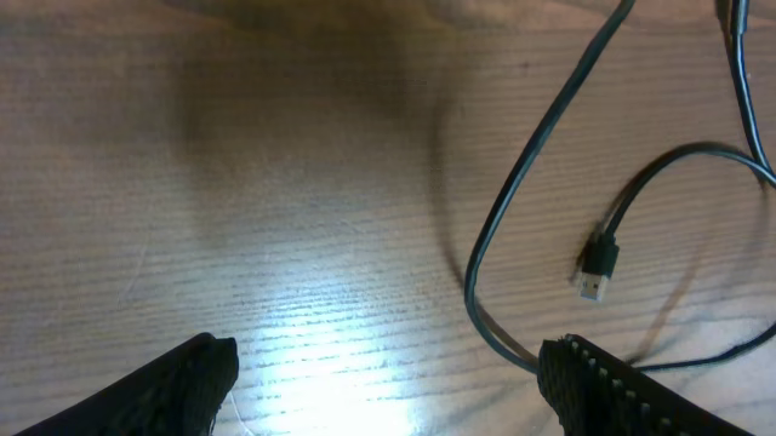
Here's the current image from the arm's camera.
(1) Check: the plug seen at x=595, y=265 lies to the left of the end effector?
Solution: no
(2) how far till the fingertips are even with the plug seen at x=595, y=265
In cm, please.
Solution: around 10.8 centimeters
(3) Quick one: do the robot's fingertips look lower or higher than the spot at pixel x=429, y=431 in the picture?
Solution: higher
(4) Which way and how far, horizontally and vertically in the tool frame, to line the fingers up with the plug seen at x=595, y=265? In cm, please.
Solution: right: 11.1 centimeters, down: 4.3 centimeters
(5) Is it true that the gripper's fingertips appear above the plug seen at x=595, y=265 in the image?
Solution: no
